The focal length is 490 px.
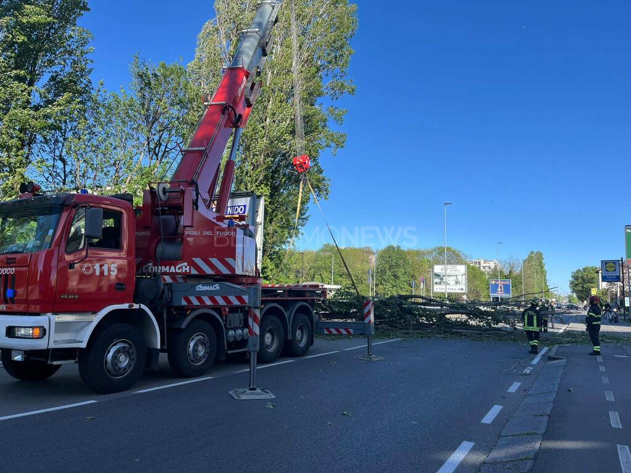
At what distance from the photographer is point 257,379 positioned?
901 cm

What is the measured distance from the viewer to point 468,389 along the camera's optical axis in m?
8.42

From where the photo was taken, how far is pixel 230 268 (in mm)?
9641

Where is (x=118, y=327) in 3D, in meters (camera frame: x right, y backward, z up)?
(-3.03, -7.49, -1.40)

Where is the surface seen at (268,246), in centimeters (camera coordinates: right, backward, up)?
(-244, -2555, -50)

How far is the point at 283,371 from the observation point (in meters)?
10.0

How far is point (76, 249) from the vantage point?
710 centimetres

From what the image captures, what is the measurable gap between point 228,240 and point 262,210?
864 cm

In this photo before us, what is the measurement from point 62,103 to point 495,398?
1707cm

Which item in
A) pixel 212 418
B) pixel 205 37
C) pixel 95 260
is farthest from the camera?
pixel 205 37

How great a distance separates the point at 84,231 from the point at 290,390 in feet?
13.3

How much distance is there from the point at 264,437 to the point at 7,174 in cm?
1536

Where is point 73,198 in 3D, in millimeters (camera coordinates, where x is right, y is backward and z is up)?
(-3570, -7199, 568)

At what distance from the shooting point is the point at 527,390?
8539mm

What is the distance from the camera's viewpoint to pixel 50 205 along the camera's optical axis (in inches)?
282

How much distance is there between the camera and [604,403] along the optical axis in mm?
7242

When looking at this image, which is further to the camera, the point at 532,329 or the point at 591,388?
the point at 532,329

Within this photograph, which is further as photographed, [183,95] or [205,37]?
[205,37]

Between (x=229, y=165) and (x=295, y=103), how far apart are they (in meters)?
14.1

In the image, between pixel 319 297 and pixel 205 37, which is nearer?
pixel 319 297

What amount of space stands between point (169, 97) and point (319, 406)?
17520mm

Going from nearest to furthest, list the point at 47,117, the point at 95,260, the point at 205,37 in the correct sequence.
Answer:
the point at 95,260 < the point at 47,117 < the point at 205,37

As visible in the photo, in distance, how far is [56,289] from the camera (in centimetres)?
679
